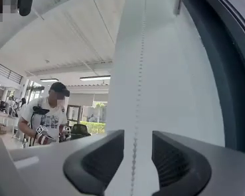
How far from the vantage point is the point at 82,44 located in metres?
2.252

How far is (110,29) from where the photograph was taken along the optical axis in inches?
68.36

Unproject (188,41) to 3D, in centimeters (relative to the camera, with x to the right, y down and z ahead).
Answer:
(16.6, -14.0, 19.3)

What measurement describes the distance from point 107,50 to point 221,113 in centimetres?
265.3

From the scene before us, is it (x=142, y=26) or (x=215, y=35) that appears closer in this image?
(x=215, y=35)

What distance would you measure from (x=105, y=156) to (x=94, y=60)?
3.181m

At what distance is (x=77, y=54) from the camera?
103.90 inches

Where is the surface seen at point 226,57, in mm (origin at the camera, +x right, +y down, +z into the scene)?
(207, -75, 125)

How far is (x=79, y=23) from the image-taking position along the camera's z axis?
1.592 meters

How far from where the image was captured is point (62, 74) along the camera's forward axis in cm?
353.8

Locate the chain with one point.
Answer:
(139,81)

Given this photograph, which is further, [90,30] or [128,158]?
[90,30]

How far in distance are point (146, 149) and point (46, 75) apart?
4988 mm

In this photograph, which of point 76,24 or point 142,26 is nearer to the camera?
point 142,26

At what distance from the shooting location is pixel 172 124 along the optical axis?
16.7cm

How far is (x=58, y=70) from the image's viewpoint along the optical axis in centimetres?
353.3

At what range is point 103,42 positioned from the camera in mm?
2118

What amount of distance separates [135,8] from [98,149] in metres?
0.407
